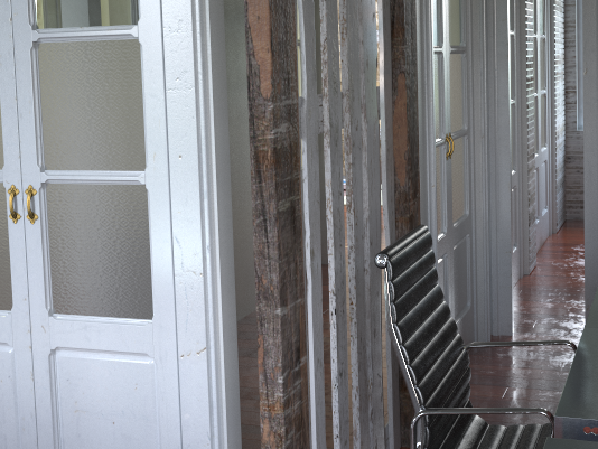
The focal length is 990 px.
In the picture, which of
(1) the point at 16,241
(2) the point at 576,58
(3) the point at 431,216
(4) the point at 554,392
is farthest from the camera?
(2) the point at 576,58

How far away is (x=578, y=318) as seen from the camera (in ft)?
18.3

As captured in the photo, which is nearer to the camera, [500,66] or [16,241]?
[16,241]

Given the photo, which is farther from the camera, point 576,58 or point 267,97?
point 576,58

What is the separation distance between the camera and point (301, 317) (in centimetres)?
269

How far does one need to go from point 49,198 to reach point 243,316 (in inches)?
114

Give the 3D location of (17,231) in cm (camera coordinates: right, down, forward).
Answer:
(-88, 2, 314)

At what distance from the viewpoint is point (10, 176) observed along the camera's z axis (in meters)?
3.11

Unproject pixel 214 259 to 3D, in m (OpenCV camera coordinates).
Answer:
(-0.25, 0.10, 2.93)

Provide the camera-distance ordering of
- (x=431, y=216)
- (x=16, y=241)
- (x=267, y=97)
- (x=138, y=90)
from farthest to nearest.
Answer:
(x=431, y=216) → (x=16, y=241) → (x=138, y=90) → (x=267, y=97)

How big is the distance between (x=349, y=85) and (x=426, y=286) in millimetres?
784

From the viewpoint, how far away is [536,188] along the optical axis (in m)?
7.44

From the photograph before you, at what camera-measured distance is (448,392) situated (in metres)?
2.62

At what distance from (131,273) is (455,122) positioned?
2.20m

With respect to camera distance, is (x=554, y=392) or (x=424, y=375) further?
(x=554, y=392)

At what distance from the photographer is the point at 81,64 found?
117 inches

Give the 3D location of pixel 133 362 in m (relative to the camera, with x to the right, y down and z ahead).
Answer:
(-0.50, 0.42, 3.07)

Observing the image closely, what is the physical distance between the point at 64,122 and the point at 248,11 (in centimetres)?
86

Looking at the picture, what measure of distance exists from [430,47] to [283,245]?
164cm

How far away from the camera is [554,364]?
479 centimetres

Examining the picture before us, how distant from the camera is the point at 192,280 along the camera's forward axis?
2.93 metres

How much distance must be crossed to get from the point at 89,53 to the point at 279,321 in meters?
1.04

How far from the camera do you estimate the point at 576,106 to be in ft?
28.2
